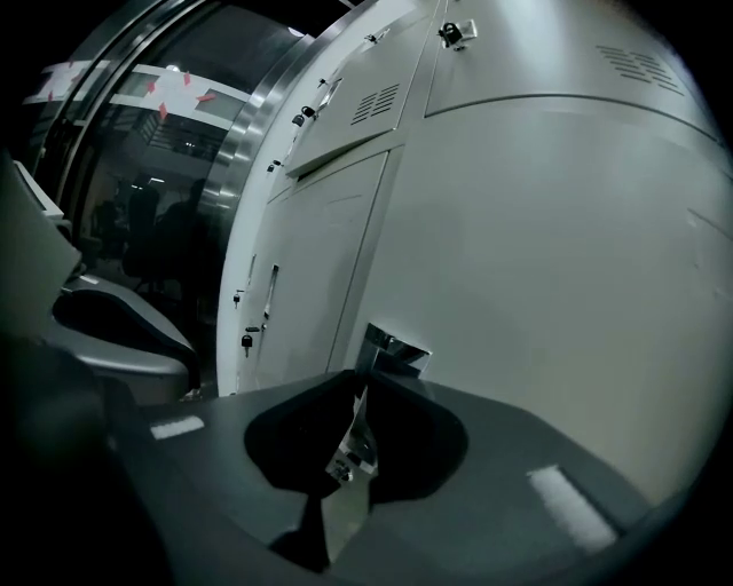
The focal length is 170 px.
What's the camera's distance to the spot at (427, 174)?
115 millimeters

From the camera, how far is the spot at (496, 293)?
72 millimeters

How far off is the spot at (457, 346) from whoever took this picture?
96 millimeters

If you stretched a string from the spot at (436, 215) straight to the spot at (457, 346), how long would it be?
87 millimeters

